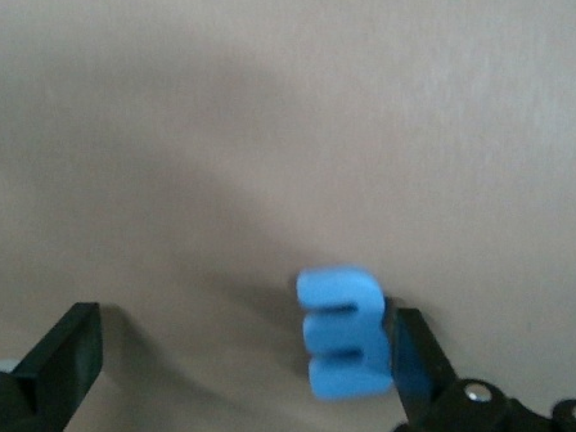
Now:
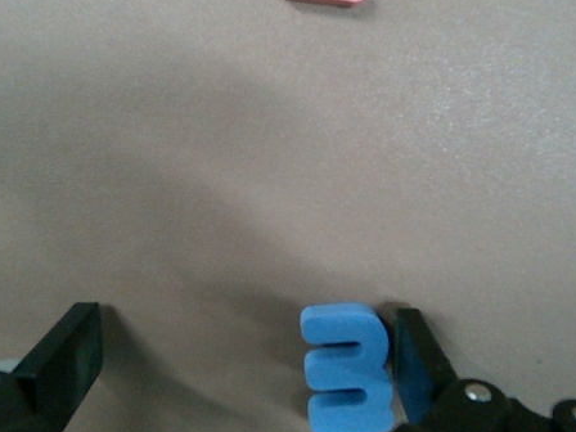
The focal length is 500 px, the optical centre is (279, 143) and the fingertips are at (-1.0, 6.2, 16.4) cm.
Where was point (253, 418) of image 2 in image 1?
[252, 406]
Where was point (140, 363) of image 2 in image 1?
[140, 350]
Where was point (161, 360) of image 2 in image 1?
[160, 348]
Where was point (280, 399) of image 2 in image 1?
[278, 385]
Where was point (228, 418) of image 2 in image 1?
[226, 406]
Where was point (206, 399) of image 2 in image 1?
[205, 387]
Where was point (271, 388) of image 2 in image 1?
[269, 375]
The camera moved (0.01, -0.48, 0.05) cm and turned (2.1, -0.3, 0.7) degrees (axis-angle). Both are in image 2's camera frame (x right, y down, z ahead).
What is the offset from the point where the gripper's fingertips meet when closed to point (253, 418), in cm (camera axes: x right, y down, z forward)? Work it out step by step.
In image 1: (252, 406)
Lens distortion: too large to triangulate
Estimated depth ≈ 14.5 cm
Right of the camera = (x − centre x) × depth / focal length = (253 − 279) × 14.5 / 500 = -0.8 cm
Down from the camera = (y − centre y) × depth / focal length = (418 − 143) × 14.5 / 500 = 8.0 cm
Offset = (right, down, depth) − fingertips = (-0.8, 8.0, 14.5) − (-1.0, 6.2, 16.4) = (0.2, 1.8, -1.9) cm
Between the fingers? maybe
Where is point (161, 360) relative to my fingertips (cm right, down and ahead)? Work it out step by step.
In image 1: (160, 348)
Lens distortion: too large to triangulate
Estimated depth ≈ 14.4 cm
Right of the camera = (x − centre x) × depth / focal length = (161 − 279) × 14.4 / 500 = -3.4 cm
Down from the camera = (y − centre y) × depth / focal length = (360 − 143) × 14.4 / 500 = 6.2 cm
Offset = (right, down, depth) − fingertips = (-3.4, 6.2, 14.4) − (-1.0, 6.2, 16.4) = (-2.4, 0.0, -2.0) cm
Between the fingers? maybe
